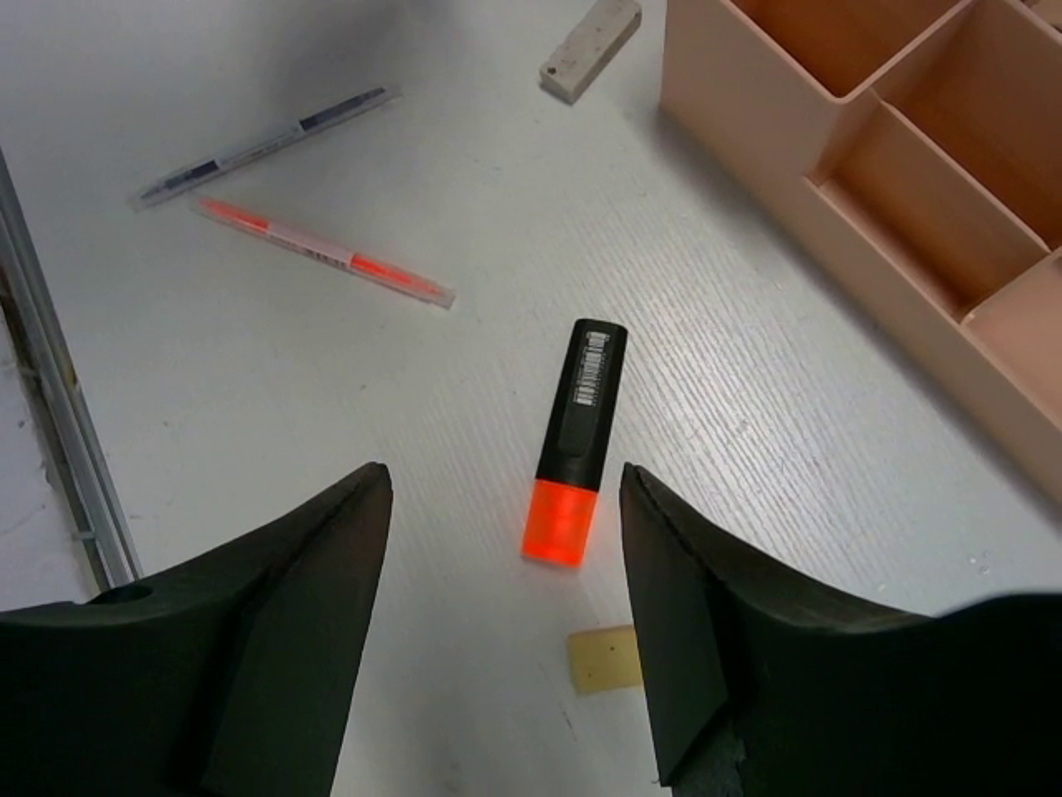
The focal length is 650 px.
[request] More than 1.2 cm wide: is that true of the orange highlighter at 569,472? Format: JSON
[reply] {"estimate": true}
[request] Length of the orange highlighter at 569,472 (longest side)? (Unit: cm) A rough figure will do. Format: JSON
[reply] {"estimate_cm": 10}
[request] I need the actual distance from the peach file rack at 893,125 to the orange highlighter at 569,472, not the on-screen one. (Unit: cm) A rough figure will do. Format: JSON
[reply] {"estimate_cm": 18}
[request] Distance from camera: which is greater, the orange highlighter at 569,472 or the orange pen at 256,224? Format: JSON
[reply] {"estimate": "orange pen"}
